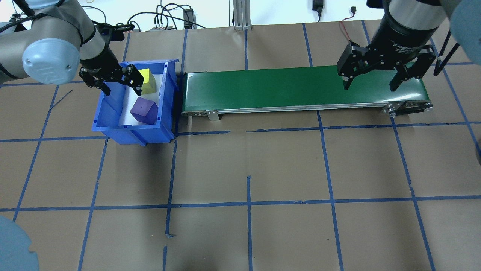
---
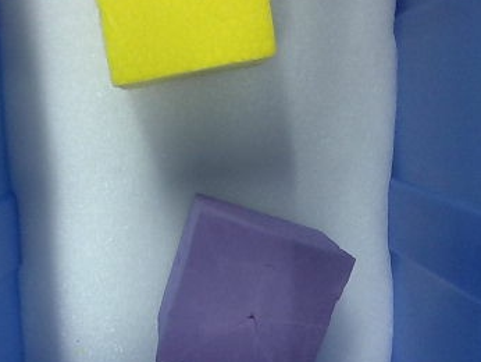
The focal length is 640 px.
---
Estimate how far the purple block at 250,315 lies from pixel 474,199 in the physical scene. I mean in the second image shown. 0.087m
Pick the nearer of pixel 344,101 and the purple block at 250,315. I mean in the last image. The purple block at 250,315
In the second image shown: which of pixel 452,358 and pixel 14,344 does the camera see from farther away Pixel 14,344
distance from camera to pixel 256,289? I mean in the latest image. 0.237m
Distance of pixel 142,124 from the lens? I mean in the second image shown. 0.287m
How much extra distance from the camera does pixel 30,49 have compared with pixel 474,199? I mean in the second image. 0.057m
